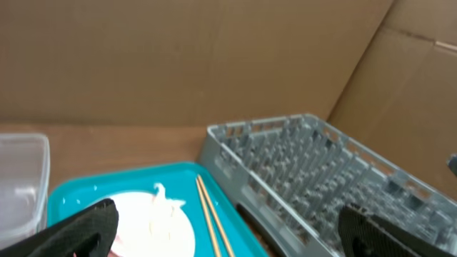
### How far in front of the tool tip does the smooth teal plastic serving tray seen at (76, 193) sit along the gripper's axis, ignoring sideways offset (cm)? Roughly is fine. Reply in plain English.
The forward offset of the smooth teal plastic serving tray seen at (76, 193) from the gripper's fingertips along the approach axis is 24 cm.

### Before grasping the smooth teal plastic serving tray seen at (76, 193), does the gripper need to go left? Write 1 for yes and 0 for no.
1

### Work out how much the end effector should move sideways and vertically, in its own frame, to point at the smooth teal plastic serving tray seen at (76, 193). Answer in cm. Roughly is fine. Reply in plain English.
The sideways and vertical offset from the gripper's axis to the smooth teal plastic serving tray seen at (76, 193) is 27 cm to the left and 21 cm down.

